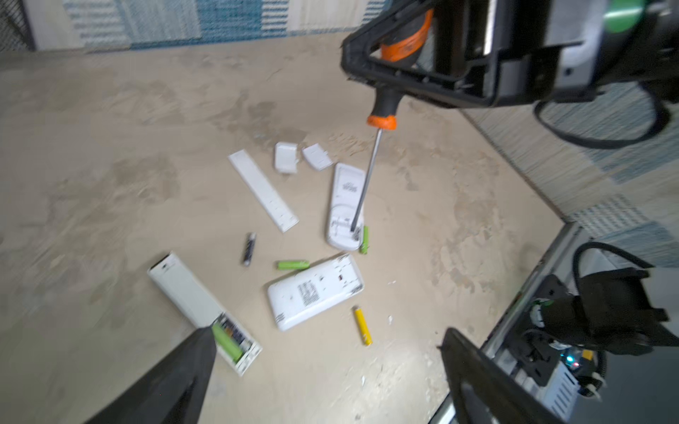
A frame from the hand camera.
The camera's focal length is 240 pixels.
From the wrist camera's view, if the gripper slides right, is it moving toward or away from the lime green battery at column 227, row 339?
away from
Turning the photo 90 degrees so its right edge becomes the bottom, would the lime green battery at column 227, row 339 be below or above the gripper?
above
